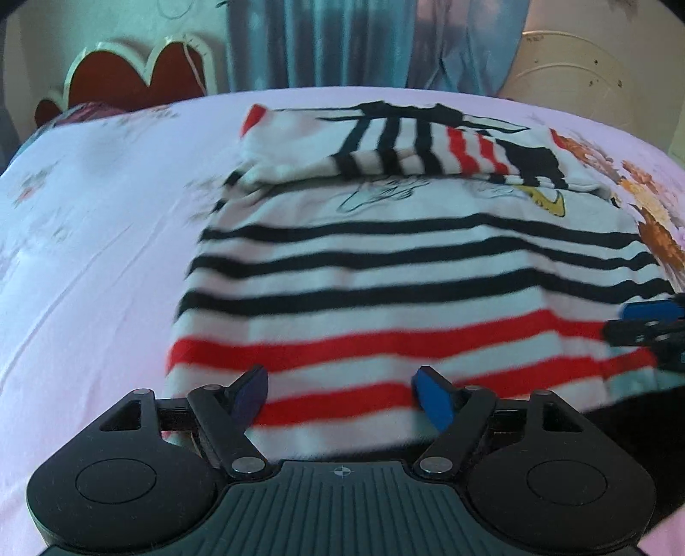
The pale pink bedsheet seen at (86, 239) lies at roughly 21.2 cm from the camera.
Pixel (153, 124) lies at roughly 40.4 cm from the camera.
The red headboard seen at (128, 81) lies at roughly 111.9 cm from the camera.
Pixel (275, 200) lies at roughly 23.1 cm from the camera.
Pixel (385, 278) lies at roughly 17.8 cm from the camera.
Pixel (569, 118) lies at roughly 50.3 cm from the camera.
